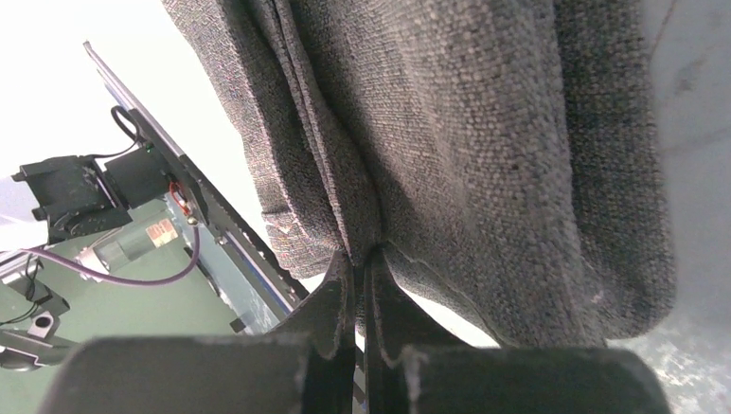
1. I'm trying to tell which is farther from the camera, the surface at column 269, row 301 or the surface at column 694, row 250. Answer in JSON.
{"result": "surface at column 269, row 301"}
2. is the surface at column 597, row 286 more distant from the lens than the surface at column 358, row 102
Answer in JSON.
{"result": false}
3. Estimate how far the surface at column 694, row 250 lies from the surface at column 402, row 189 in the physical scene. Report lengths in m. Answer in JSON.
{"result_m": 0.066}
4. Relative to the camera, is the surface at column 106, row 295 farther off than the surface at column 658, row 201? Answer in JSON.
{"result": true}
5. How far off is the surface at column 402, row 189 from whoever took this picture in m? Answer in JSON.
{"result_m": 0.115}
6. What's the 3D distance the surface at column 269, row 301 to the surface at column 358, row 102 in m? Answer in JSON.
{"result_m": 0.356}
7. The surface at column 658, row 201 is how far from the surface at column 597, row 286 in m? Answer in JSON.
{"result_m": 0.025}
